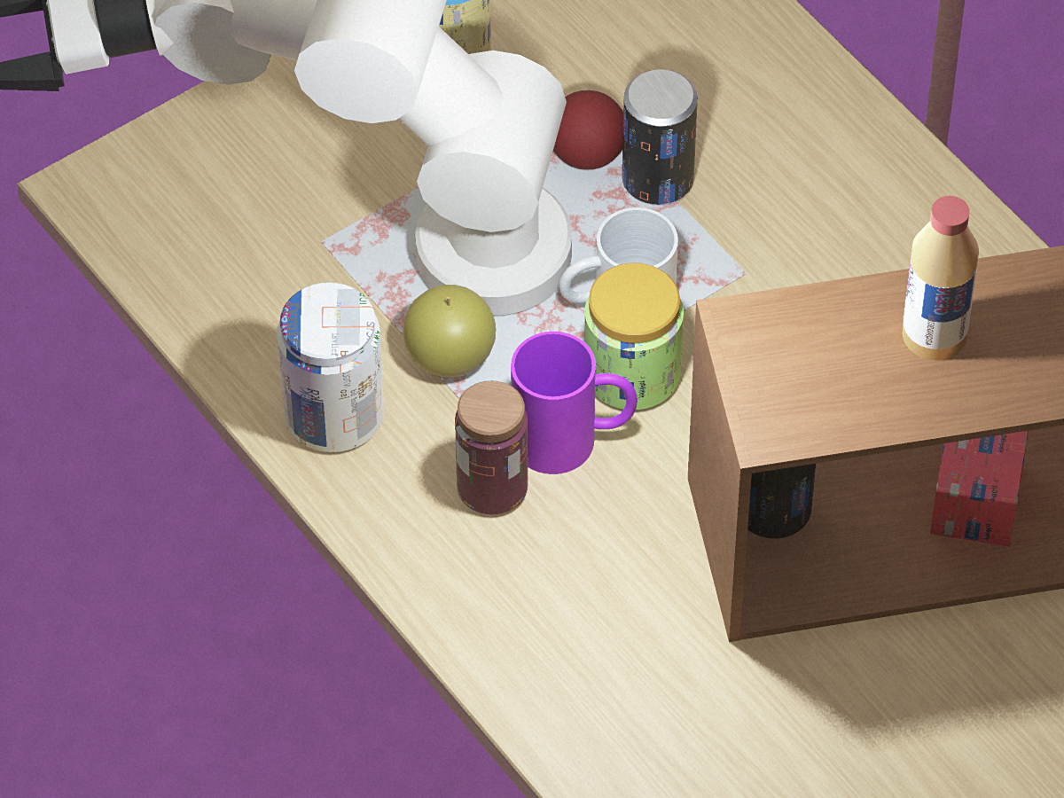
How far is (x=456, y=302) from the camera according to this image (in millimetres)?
3627

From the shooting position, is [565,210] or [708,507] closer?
[708,507]

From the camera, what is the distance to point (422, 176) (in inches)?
141.18

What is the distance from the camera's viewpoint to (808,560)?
354.8cm

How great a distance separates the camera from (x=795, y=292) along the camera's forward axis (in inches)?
134.10

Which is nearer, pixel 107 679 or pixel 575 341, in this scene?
pixel 575 341

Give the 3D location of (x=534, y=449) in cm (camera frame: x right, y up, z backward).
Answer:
(0.2, -4.3, -358.9)

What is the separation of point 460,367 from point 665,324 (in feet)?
0.634

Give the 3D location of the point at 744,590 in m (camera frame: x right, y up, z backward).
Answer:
(0.181, -0.163, -3.531)

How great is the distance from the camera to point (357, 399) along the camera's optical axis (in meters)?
3.569

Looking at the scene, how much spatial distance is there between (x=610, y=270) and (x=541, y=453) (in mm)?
170

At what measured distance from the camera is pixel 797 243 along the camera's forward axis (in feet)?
12.343

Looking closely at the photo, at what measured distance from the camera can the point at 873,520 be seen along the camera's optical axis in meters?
3.573

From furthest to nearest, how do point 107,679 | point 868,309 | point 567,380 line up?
point 107,679 > point 567,380 > point 868,309

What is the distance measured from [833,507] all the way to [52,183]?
0.792 m

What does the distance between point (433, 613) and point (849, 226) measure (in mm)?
561

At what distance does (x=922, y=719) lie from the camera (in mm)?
3466

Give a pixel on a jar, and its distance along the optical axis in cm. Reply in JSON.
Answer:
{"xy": [636, 332], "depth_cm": 356.1}
